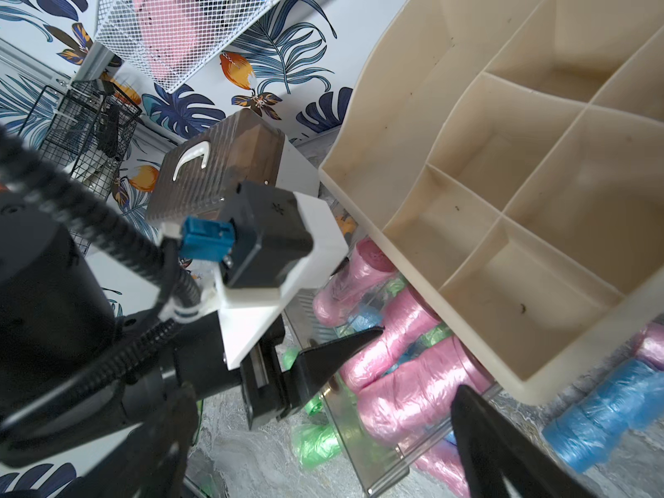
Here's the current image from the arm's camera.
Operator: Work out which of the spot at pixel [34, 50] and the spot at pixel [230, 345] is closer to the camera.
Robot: The spot at pixel [230, 345] is closer.
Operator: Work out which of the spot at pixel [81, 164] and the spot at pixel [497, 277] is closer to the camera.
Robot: The spot at pixel [497, 277] is closer.
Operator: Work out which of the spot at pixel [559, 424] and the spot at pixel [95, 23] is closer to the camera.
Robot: The spot at pixel [559, 424] is closer.
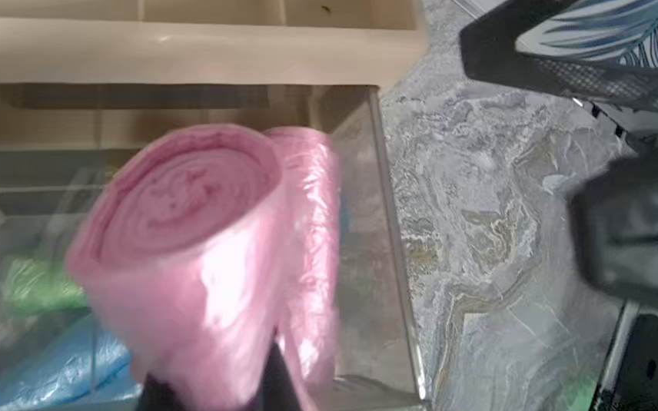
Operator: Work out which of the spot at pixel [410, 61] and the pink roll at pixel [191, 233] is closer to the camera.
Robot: The pink roll at pixel [191, 233] is closer.
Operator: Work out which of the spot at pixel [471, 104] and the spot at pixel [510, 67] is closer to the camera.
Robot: The spot at pixel [510, 67] is closer.
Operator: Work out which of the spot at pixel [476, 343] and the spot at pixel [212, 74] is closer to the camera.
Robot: The spot at pixel [212, 74] is closer.
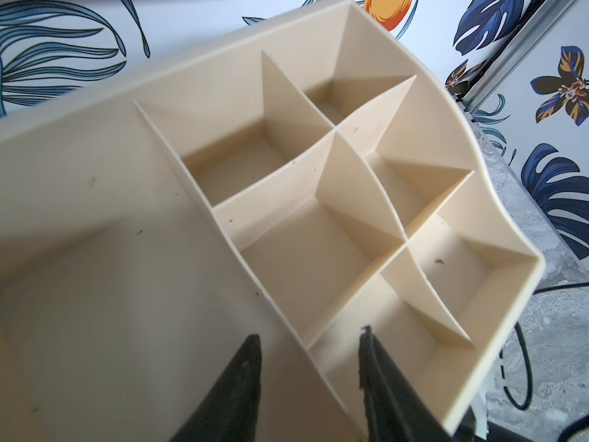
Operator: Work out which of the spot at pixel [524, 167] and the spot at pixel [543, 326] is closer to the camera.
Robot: The spot at pixel [543, 326] is closer.
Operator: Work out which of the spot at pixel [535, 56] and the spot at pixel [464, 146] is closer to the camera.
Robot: The spot at pixel [464, 146] is closer.
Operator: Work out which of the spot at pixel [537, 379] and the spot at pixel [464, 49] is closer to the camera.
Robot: The spot at pixel [537, 379] is closer.
